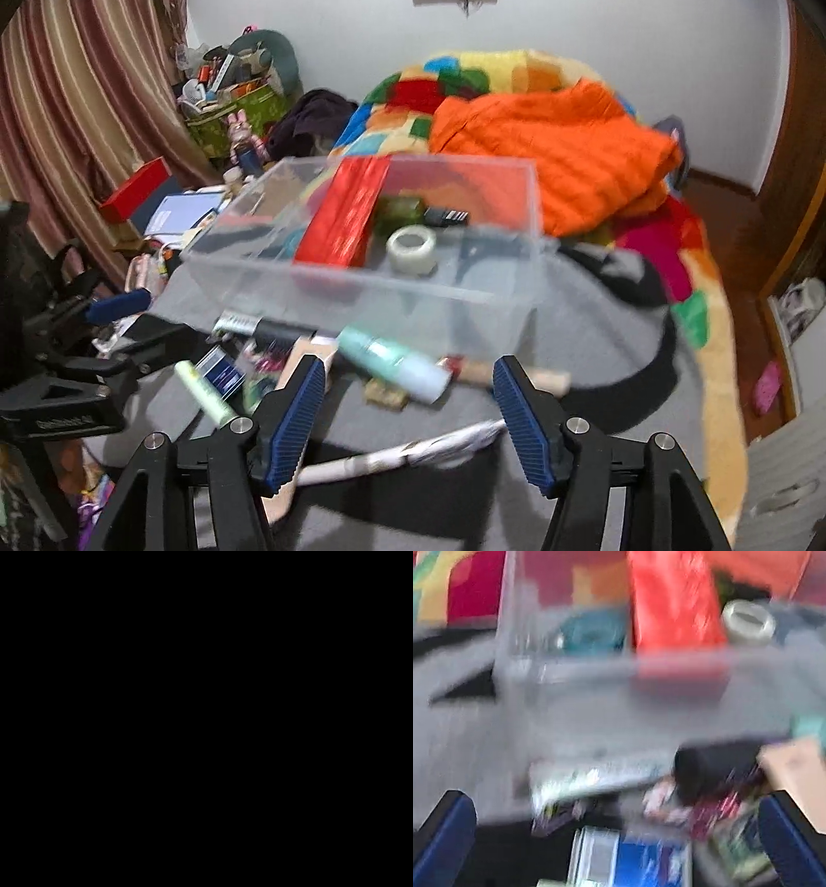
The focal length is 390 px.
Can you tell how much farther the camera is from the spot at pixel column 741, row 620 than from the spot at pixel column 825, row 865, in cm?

19.4 centimeters

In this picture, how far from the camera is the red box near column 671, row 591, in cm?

23.8 centimeters

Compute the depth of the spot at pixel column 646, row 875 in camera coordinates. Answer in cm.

15.8 centimeters

